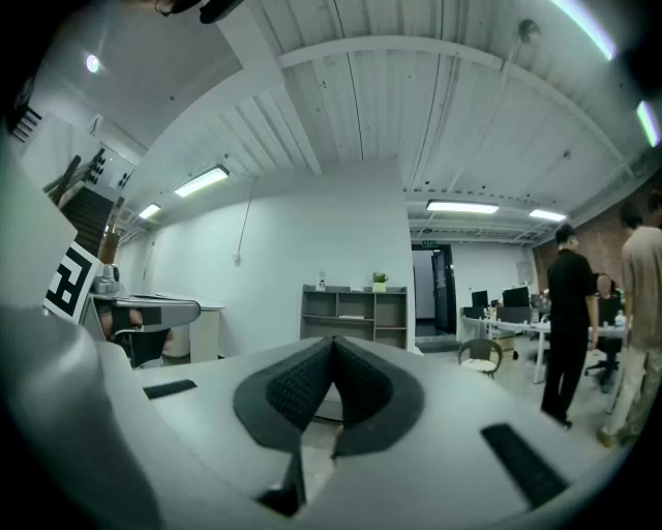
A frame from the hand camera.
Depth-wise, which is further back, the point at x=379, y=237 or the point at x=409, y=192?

point at x=409, y=192

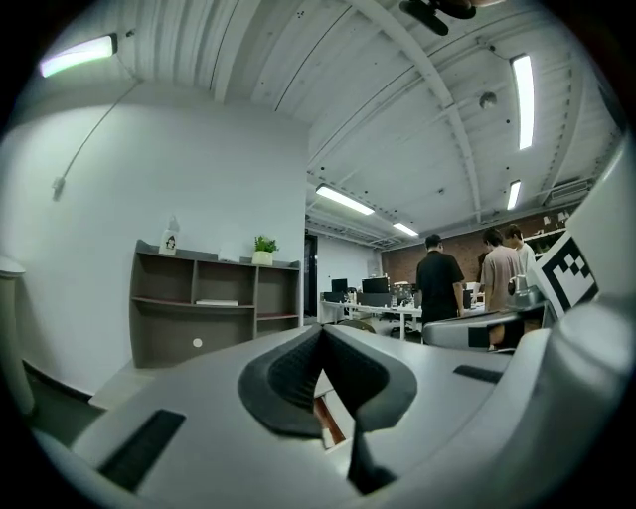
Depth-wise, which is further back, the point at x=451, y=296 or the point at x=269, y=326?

point at x=451, y=296

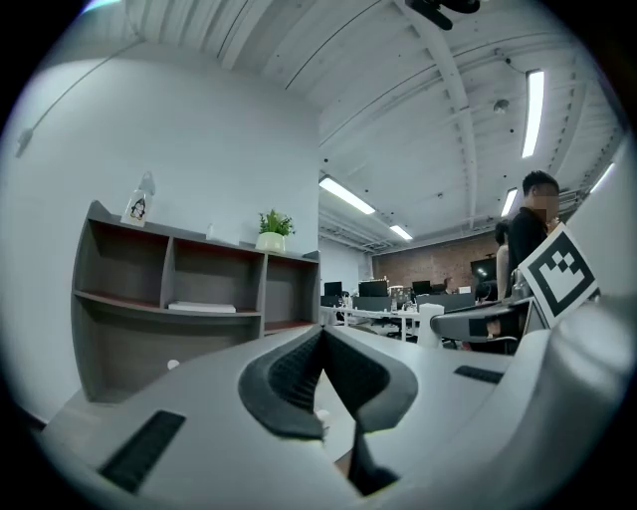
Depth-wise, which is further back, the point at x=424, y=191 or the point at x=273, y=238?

point at x=424, y=191

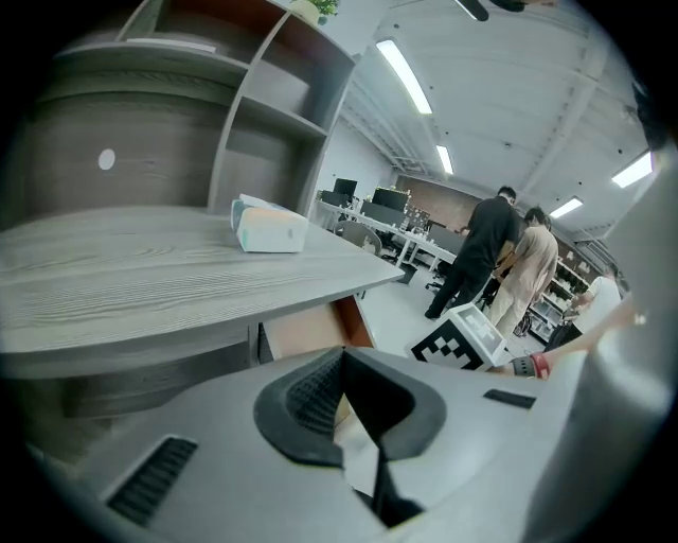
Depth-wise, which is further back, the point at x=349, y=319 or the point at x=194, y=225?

point at x=349, y=319

